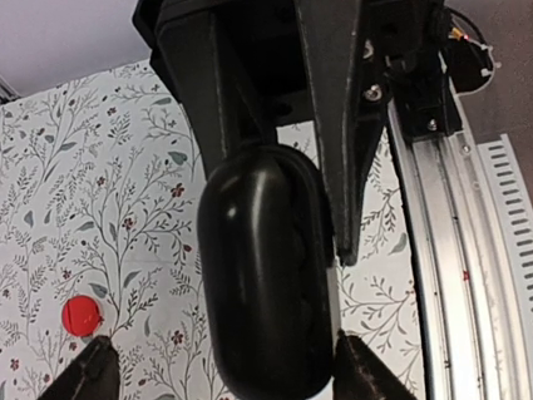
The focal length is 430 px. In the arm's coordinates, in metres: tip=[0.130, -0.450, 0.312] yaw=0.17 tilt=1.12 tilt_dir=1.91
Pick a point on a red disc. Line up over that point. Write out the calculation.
Red disc: pixel (82, 317)
Going straight down, the gripper lands at: (225, 356)
Offset right in the picture ≈ -0.276 m
Offset up in the picture ≈ 0.091 m
Picture right, in the arm's axes = (cos(yaw), sin(yaw)) = (cos(0.17), sin(0.17)) = (0.986, 0.169)
Picture up, in the arm's axes = (-sin(yaw), cos(yaw)) = (-0.169, 0.986)
Move = offset right × picture right + offset up × picture up = -0.276 × (0.986, 0.169) + 0.091 × (-0.169, 0.986) = (-0.288, 0.043) m
Target = tip + move = (0.130, -0.450) + (-0.288, 0.043) = (-0.158, -0.407) m
Distance to move = √((-0.288)² + 0.043²) = 0.291 m
Lined up before the move (within 0.02 m)? 0.291 ≥ 0.02, so no
